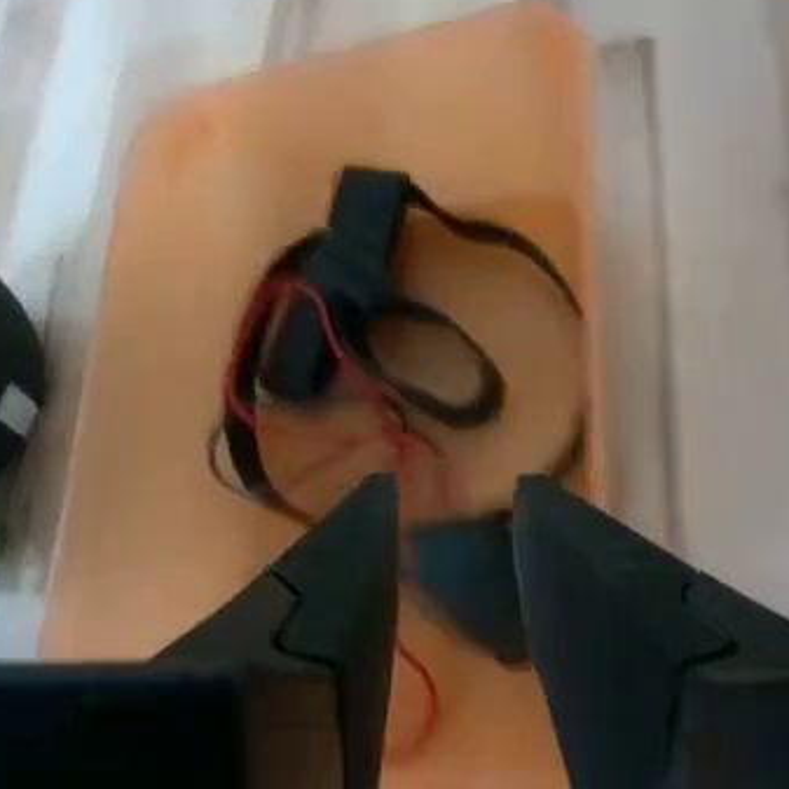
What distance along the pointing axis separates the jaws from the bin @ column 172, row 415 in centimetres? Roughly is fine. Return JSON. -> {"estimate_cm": 10}
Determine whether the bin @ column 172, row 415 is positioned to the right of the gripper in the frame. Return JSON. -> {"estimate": false}
